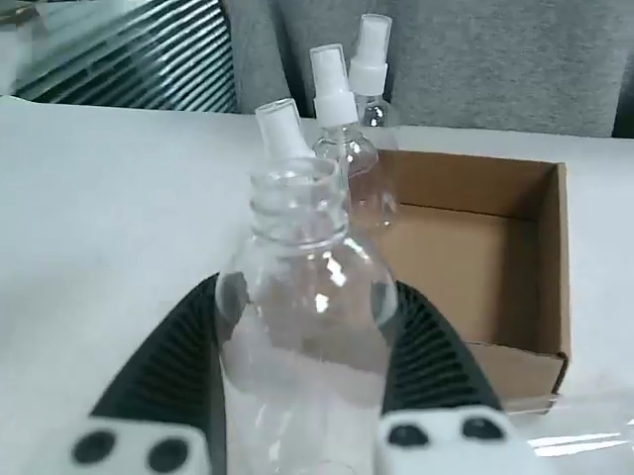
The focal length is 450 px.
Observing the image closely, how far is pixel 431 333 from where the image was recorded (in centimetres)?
10.4

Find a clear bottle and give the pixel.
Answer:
(298, 238)

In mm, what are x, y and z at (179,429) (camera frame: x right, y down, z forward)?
(-25, 33, 76)

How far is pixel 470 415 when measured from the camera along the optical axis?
8.0 centimetres

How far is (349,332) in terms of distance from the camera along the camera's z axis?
0.10 metres

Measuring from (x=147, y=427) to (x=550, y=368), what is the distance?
0.652 ft

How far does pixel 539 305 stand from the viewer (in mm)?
293

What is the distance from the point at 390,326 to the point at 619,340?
0.24 meters

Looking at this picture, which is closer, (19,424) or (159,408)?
(159,408)

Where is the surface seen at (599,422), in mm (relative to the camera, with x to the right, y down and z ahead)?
(144, 98, 237)

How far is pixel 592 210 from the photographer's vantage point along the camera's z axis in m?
0.37

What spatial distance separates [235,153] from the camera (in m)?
0.51

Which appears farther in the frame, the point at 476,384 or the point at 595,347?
the point at 595,347

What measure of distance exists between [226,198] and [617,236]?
33.7 centimetres

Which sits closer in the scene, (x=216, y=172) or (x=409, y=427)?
(x=409, y=427)

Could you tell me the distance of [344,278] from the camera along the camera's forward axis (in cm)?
10.0

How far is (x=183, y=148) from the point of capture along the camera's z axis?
1.742 ft

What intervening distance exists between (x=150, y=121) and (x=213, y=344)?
0.57m
